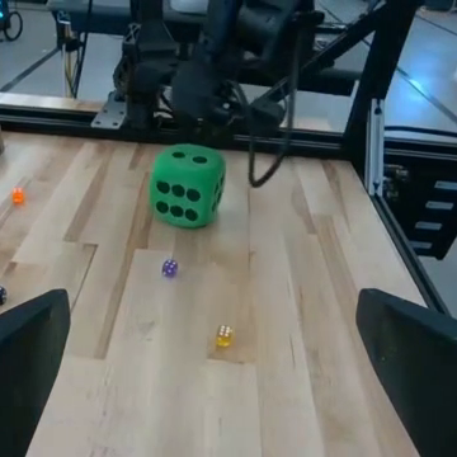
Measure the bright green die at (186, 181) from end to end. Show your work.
Real span ≈ 10.2 cm
Endpoints: (178, 225), (194, 145)
Span in pixels = √((194 − 178)² + (225 − 145)²) = 82 px
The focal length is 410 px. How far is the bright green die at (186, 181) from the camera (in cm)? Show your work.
Distance = focal length × real span / span in pixels = 410 × 10.2 / 82 = 51.0 cm
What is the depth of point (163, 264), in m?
0.444
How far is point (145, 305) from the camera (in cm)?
41.0
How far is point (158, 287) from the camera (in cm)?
43.1
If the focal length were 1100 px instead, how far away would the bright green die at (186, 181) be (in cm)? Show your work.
Distance = focal length × real span / span in pixels = 1100 × 10.2 / 82 = 136.8 cm
